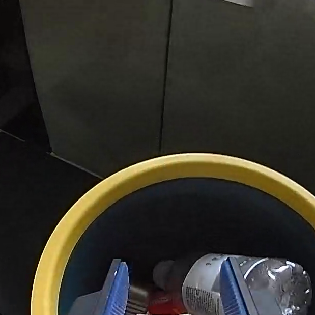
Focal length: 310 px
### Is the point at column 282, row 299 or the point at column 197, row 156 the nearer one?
point at column 282, row 299

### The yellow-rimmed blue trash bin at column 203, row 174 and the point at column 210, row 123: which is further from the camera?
point at column 210, row 123

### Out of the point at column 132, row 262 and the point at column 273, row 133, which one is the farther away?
point at column 273, row 133

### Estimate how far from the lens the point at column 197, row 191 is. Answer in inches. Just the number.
10

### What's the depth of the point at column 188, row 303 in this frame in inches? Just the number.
9

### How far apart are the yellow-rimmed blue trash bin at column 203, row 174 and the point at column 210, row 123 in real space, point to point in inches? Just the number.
15

